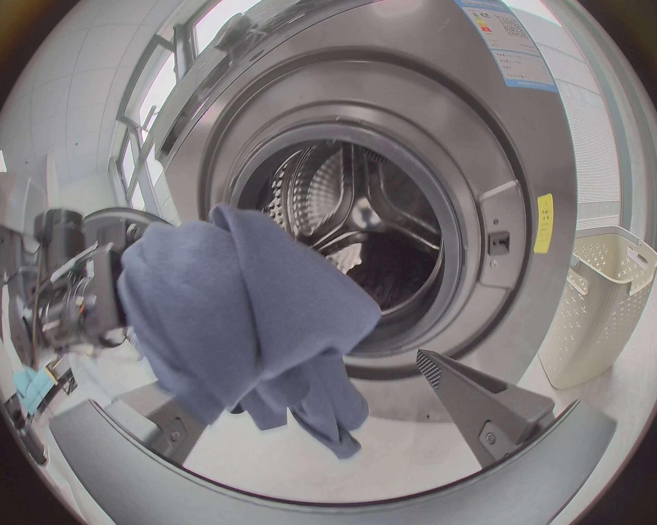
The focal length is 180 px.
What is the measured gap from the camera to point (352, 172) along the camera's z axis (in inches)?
16.24

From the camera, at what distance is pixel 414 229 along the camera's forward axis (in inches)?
16.70

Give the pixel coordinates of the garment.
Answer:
(322, 410)

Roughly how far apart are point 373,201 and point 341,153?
0.149 m

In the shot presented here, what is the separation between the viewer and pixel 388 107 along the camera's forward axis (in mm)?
118

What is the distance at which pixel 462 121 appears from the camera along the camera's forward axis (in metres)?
0.099

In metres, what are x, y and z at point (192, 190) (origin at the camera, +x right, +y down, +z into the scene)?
(-0.240, -0.125, 0.250)

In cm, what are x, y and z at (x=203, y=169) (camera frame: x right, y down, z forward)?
(-19.5, -14.3, 22.0)

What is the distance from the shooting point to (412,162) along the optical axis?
132mm

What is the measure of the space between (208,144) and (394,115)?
244 millimetres

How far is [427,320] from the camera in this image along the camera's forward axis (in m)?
0.193

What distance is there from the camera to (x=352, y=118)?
0.133 meters

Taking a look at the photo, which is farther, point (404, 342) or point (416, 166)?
point (404, 342)

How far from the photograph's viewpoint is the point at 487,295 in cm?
15.2

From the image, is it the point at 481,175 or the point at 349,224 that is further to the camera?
the point at 349,224

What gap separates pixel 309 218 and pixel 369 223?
0.600ft

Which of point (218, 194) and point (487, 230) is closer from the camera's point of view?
point (487, 230)

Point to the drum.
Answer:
(390, 273)

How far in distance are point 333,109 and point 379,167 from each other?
11.61 inches
